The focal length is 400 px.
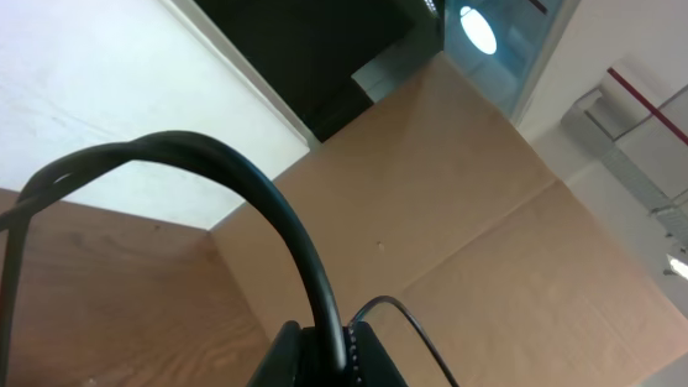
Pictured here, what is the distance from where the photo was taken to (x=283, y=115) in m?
0.86

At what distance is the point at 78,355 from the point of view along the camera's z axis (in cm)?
48.9

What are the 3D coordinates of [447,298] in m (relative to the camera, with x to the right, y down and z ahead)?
(0.231, 0.235, 0.901)

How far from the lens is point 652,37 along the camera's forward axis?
7.747 ft

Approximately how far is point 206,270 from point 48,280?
1.374 ft

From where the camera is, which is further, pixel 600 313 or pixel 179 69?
pixel 600 313

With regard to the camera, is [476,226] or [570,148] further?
[570,148]

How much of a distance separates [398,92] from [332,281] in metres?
0.49

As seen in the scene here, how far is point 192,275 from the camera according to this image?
0.86 metres

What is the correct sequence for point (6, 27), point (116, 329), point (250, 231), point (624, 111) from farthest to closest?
point (624, 111), point (250, 231), point (116, 329), point (6, 27)

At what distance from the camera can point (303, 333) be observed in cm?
8.6

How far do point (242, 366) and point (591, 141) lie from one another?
3223mm

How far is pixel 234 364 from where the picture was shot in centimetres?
78.0

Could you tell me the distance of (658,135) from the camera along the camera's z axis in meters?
2.67

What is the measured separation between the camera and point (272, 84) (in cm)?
85.3

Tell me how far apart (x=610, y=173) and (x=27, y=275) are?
3.62 metres

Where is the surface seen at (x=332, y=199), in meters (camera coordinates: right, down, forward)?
(-0.029, 0.016, 1.004)

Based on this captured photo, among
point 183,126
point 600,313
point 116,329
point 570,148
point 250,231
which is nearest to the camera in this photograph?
point 116,329

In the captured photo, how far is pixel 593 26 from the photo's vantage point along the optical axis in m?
1.60

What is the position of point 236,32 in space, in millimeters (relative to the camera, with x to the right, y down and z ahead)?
(-184, -274, 682)

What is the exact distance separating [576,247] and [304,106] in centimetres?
68.1

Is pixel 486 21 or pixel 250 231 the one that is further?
pixel 486 21

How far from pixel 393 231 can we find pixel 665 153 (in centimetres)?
267.1
